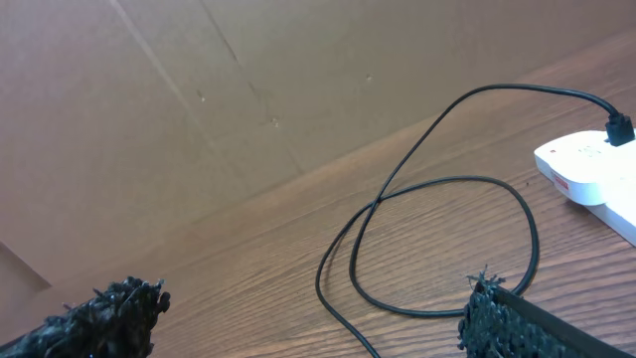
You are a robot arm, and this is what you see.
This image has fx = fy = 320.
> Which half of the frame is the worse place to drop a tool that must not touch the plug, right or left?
right
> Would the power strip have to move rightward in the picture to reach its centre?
no
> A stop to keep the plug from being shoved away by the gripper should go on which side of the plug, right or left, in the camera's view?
right
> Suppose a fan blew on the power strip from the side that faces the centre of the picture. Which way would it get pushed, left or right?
right
